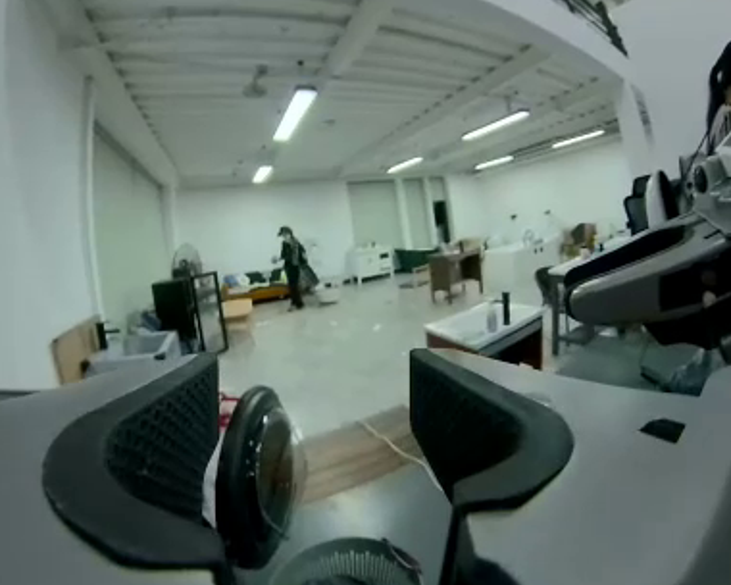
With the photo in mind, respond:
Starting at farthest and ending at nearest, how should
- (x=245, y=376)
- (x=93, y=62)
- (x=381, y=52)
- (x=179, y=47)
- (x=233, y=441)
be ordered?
(x=245, y=376)
(x=381, y=52)
(x=179, y=47)
(x=93, y=62)
(x=233, y=441)

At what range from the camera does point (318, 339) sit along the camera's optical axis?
3824 millimetres

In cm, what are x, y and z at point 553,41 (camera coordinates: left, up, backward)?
(-167.7, 189.7, -167.1)

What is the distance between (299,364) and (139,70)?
321.8 centimetres

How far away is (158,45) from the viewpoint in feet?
4.109

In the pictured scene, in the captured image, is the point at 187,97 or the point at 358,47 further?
the point at 187,97

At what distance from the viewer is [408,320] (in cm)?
421.5

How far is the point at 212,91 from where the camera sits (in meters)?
2.086

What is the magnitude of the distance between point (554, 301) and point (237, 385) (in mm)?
2961

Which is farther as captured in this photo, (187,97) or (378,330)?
(378,330)

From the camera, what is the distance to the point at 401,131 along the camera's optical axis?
13.828 feet

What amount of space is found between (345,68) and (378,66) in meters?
0.551

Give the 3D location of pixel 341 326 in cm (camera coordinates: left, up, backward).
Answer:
(33.9, -49.2, -429.6)

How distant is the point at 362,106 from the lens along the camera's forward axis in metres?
3.176

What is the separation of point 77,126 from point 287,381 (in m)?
2.727

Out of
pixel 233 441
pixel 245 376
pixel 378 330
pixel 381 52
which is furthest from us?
pixel 378 330

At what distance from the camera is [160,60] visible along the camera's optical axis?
142.3 cm

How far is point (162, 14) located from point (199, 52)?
1.686 ft

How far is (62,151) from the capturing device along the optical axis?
99.1 cm

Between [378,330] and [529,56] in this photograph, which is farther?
[378,330]

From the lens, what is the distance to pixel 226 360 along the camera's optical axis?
3.224 meters

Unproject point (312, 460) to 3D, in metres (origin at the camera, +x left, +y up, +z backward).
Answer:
(0.246, -0.897, -1.493)

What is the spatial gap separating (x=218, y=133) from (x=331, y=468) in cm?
383.2
